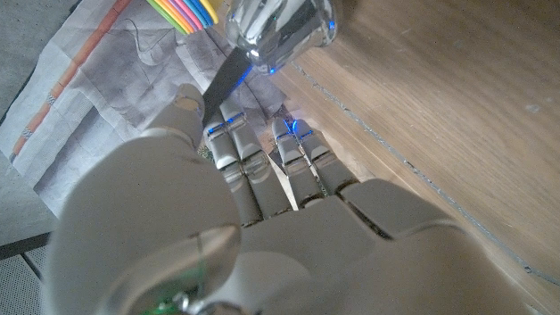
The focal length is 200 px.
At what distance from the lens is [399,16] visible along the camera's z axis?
0.11 m

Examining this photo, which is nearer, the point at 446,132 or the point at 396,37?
the point at 396,37

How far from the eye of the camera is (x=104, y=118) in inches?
25.87

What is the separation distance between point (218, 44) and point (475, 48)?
0.65 m

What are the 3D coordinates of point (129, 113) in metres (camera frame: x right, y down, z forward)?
(-0.501, -0.133, 0.658)

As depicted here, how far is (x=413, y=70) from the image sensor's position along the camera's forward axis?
13.8 centimetres

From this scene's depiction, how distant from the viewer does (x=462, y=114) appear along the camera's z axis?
0.450 ft

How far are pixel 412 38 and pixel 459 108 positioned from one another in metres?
0.06

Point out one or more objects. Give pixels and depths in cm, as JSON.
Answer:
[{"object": "cups", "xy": [184, 10], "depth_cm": 21.1}]

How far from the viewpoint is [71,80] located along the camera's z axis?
26.90 inches

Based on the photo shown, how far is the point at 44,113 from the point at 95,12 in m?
0.38

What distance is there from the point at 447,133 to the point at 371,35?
0.10 metres

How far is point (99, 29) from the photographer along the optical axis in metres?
0.68

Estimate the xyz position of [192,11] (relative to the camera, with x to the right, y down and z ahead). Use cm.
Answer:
(-9.4, -14.3, 21.3)

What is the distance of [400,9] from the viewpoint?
4.34 inches

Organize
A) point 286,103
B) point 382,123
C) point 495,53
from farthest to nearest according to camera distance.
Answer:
point 286,103, point 382,123, point 495,53

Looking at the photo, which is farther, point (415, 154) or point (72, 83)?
point (72, 83)

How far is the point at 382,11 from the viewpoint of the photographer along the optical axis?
12.0 cm
